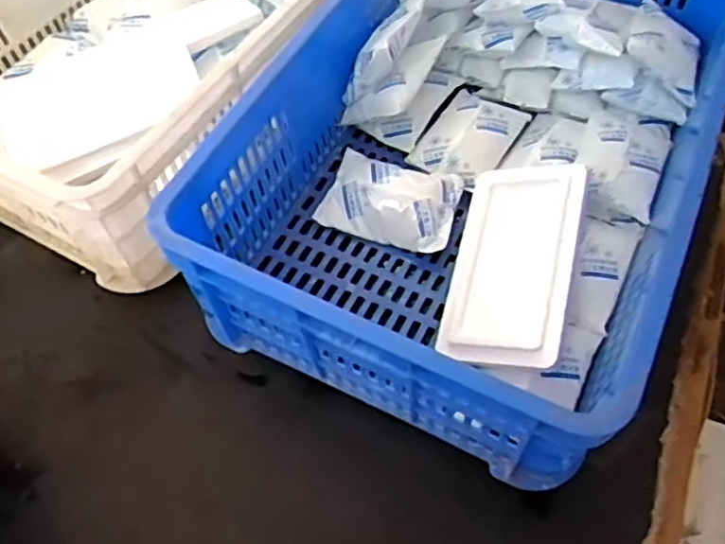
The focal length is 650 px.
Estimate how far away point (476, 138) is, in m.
0.76
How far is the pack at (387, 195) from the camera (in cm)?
72.8
